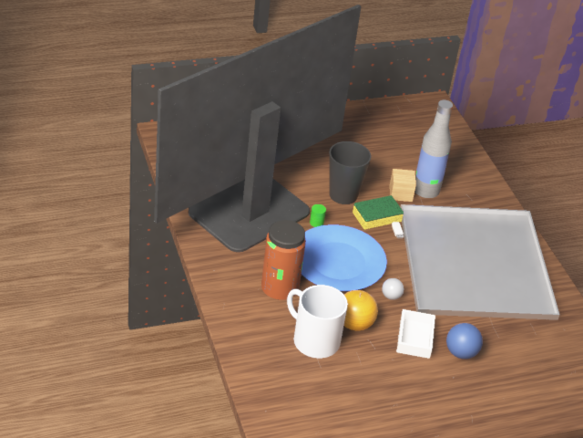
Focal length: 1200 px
[request] Estimate depth: the plate @ 342,257. Roughly is fine. Tell me briefly.
[reply] Around 2.5 metres.
[request] Camera distance of point 352,276? Roughly is fine. Tell me briefly.
[reply] Maybe 2.4 metres.
[request] Give me the depth of the tray @ 415,334. Roughly is fine. Tell me briefly.
[reply] Roughly 2.3 metres from the viewpoint.
